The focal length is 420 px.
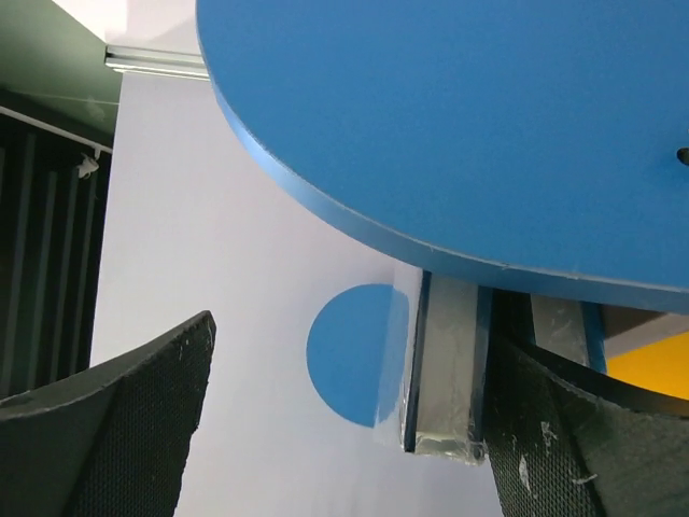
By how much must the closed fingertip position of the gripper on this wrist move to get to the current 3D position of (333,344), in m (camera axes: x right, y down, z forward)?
(-0.011, 0.095, 0.429)

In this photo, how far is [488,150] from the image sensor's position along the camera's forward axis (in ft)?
0.323

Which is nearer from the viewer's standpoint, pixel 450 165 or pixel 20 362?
pixel 450 165

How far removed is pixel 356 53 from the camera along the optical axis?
110 millimetres

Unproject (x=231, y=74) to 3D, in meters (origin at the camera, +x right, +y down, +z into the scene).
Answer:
(-0.029, -0.048, 0.109)

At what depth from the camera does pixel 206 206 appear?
0.687 metres

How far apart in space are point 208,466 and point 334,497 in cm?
21.9

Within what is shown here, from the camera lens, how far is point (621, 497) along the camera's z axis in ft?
0.218

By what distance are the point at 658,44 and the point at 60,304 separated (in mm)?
2522

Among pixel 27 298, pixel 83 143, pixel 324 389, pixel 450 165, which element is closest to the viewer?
pixel 450 165

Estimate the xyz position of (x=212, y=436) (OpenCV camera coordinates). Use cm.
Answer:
(-21.9, 29.8, 70.5)

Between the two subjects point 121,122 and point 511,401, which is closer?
point 511,401

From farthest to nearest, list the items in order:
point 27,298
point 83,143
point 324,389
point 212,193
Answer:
point 83,143 > point 27,298 > point 212,193 > point 324,389

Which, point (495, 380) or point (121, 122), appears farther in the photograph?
point (121, 122)

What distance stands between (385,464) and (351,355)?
24.5cm

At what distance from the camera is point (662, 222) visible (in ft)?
0.301

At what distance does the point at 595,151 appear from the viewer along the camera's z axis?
9.8 centimetres

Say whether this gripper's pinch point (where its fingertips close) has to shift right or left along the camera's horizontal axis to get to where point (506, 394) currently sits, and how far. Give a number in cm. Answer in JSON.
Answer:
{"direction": "right", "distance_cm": 4.4}

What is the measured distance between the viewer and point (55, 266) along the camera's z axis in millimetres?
2058

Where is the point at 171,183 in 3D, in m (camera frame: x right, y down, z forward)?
(-0.280, -0.125, 0.689)

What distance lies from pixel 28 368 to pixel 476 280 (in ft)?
7.926

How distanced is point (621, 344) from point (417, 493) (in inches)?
26.77

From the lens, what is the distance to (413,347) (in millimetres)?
106

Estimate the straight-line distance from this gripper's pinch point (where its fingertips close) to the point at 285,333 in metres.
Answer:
0.555

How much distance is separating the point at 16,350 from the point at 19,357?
36mm

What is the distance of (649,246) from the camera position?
89 millimetres

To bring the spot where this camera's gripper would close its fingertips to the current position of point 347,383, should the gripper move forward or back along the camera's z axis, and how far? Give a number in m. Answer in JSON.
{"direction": "forward", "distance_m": 0.408}
